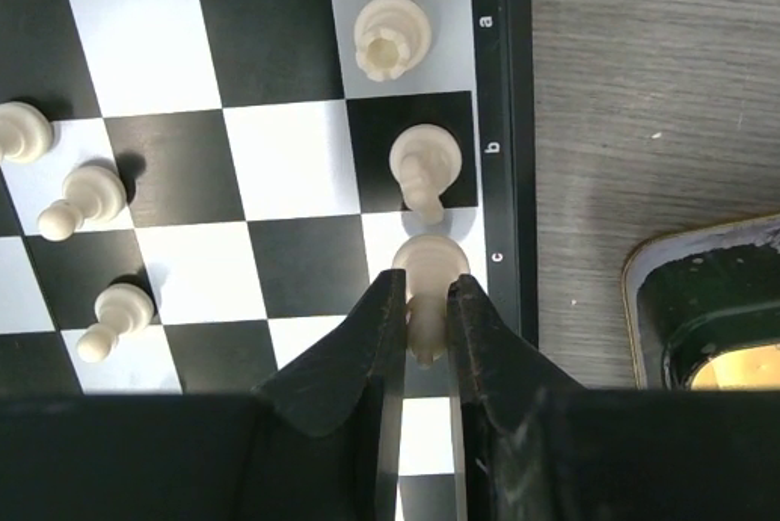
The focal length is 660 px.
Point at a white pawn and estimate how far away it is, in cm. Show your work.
Pixel: (122, 305)
Opposite edges: (78, 344), (145, 293)
Apparent size = √((145 - 78)² + (344 - 293)²) = 84 px
Real size ≈ 2.2 cm
Distance = focal length × real size / apparent size = 660 × 2.2 / 84 = 17.3 cm
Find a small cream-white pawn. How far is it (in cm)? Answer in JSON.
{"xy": [15, 136], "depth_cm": 15.8}
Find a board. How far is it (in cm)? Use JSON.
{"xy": [159, 26], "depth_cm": 15.7}
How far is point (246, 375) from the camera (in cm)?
19.8
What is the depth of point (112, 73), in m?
0.162
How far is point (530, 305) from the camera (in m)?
0.187
